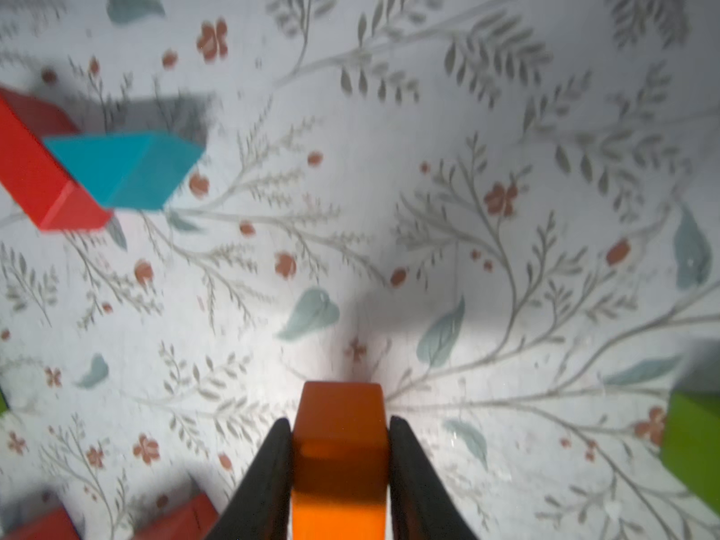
Of point column 484, row 472 and the orange block located at column 337, row 444, is the latter farther from the camera? Answer yes or no.
No.

Of point column 64, row 202 and point column 51, row 335, is the latter farther from the camera? Answer yes or no.
Yes.

Depth estimate for point column 627, row 398, please. Report lengths in mm.
~130 mm.

